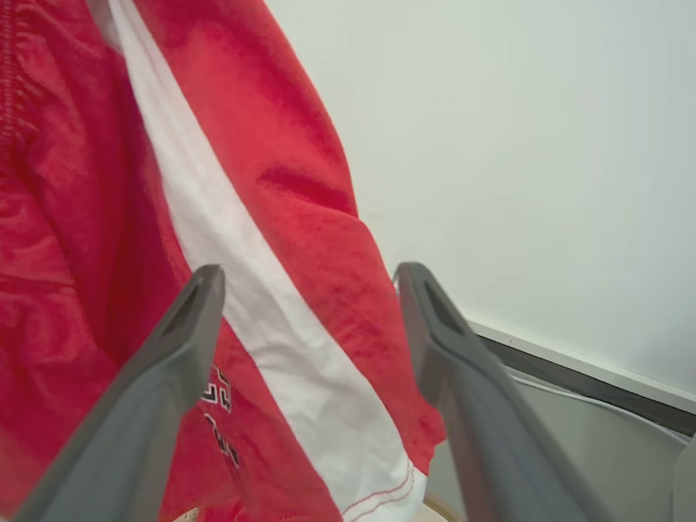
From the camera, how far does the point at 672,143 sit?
455mm

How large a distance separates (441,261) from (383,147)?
18.0 centimetres

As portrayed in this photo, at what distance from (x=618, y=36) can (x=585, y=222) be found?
195 mm

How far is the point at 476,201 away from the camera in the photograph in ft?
1.917

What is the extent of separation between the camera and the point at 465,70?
0.516 metres

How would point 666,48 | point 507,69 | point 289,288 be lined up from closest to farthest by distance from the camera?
point 289,288 < point 666,48 < point 507,69

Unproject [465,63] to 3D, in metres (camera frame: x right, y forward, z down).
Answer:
(0.134, 0.511, -0.225)

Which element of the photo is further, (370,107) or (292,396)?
(370,107)

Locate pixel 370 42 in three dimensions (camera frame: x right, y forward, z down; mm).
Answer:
(28, 551, -276)

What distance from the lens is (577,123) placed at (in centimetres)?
48.6

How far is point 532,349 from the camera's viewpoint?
644 millimetres

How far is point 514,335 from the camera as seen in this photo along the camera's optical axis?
2.122 feet

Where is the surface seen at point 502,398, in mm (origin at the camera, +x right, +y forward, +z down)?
(26, 79, 23)

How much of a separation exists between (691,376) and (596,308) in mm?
123

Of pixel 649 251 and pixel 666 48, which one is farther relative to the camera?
pixel 649 251

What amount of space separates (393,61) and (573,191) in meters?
0.260

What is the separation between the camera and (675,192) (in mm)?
473

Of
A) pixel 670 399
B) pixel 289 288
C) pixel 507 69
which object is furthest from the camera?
pixel 670 399

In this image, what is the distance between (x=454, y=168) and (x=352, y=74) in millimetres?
183

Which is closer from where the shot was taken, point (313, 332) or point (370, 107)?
point (313, 332)

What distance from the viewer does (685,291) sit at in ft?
1.680

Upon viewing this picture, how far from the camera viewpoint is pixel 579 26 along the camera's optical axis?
1.456ft

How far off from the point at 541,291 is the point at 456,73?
29.3cm
